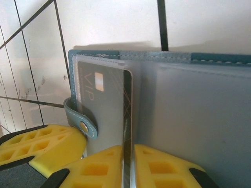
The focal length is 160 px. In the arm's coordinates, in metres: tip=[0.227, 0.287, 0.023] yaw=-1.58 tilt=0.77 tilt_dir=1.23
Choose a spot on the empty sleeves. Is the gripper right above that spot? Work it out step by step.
Empty sleeves: at (196, 117)
Spot straight below the gripper: (128, 152)
Gap right in the image ≈ 0.037 m
Gap up in the image ≈ 0.032 m
Image right, in the arm's axes = (cos(yaw), sin(yaw)) = (cos(-1.58), sin(-1.58)) = (-0.009, -1.000)
Image up, in the arm's axes = (-sin(yaw), cos(yaw)) = (1.000, -0.009)
Move = gap right × image right + gap up × image up = 0.037 × (-0.009, -1.000) + 0.032 × (1.000, -0.009) = (0.032, -0.037) m
Target = tip + move = (0.227, 0.287) + (0.032, -0.037) = (0.259, 0.250) m
Distance to move = √(0.032² + (-0.037)²) = 0.049 m
Lined up (within 0.02 m)? 0.049 ≥ 0.02, so no
